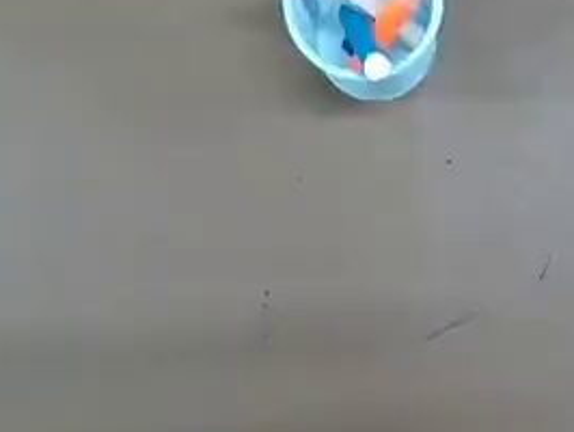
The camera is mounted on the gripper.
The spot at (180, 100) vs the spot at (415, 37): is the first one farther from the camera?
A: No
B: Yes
B
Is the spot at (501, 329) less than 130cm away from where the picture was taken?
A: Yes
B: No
A
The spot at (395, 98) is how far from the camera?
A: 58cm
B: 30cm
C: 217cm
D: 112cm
A
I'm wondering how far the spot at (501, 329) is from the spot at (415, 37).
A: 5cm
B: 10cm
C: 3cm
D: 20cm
D
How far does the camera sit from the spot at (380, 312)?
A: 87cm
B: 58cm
B
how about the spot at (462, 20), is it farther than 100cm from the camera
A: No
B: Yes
A
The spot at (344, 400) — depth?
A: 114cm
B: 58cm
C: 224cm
B
